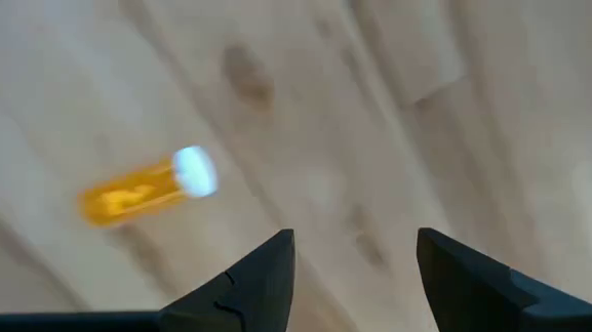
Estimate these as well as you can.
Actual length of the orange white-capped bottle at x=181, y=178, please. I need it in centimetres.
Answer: I'd say 7.4 cm.
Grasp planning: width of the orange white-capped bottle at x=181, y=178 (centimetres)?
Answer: roughly 2.4 cm
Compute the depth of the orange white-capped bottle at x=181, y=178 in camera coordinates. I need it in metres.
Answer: The depth is 0.175 m.
